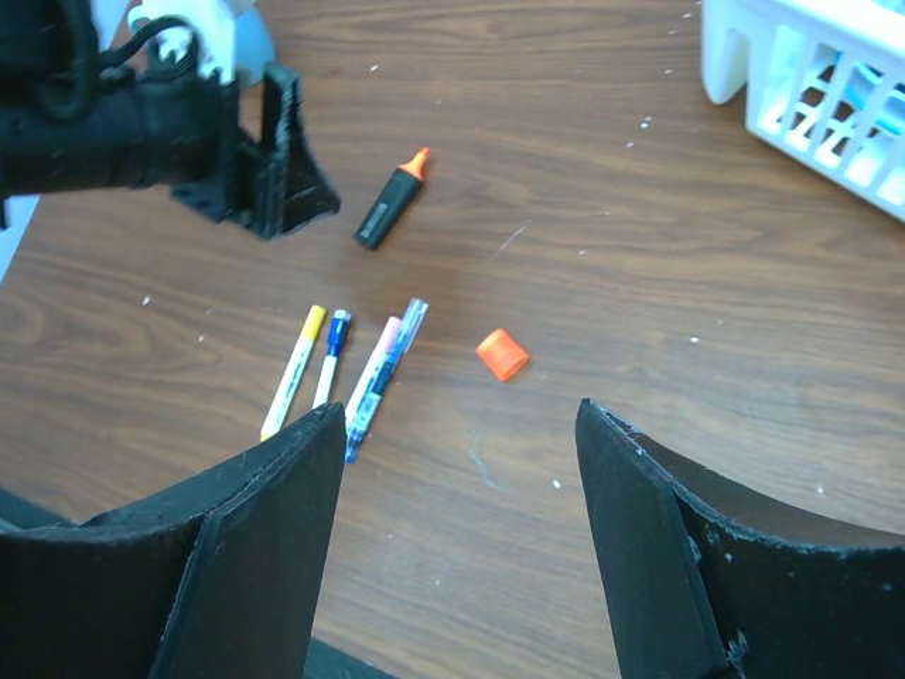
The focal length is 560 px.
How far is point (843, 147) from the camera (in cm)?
37.1
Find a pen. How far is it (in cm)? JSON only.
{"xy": [306, 340], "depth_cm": 47.4}
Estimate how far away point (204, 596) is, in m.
0.069
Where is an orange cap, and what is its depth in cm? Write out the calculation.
Pixel: (504, 357)
Edge pixels: (486, 339), (518, 371)
Size in pixels = sqrt((518 - 486)^2 + (371 - 339)^2) = 45 px
Physical size ≈ 3.4 cm
Distance from the camera = focal length * physical size / size in pixels = 560 * 3.4 / 45 = 42.3 cm
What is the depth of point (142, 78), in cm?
29.3
